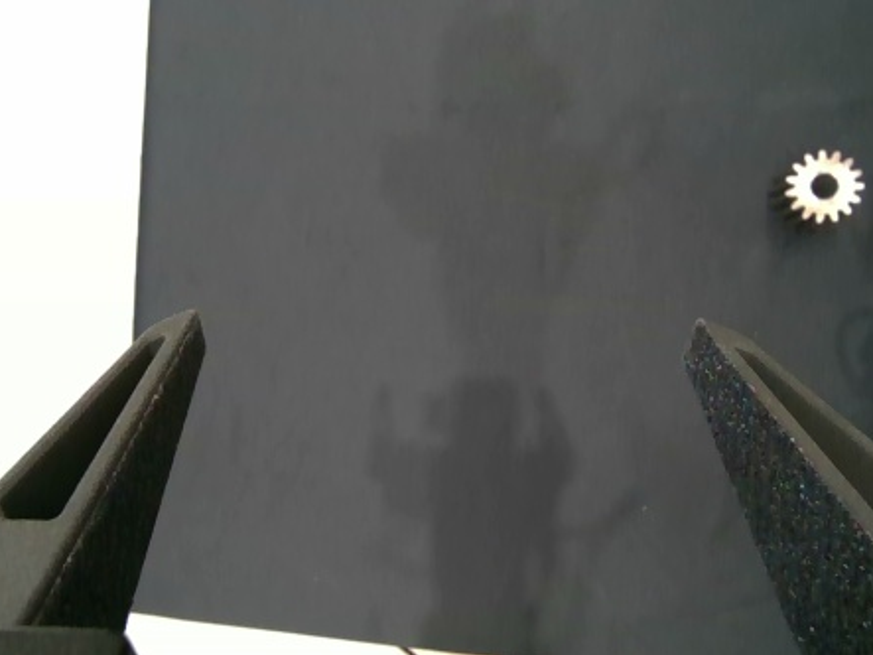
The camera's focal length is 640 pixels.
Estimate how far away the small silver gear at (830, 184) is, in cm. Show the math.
True size ~ 4.0 cm
Opposite edges: (787, 196), (858, 178)
Size in the image = sqrt((858 - 787)**2 + (196 - 178)**2) = 73 px
Distance from the camera = focal length * true size / size in the image = 640 * 4.0 / 73 = 35.1 cm
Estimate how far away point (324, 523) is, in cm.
43.8
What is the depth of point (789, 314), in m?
0.395
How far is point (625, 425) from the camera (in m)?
0.409
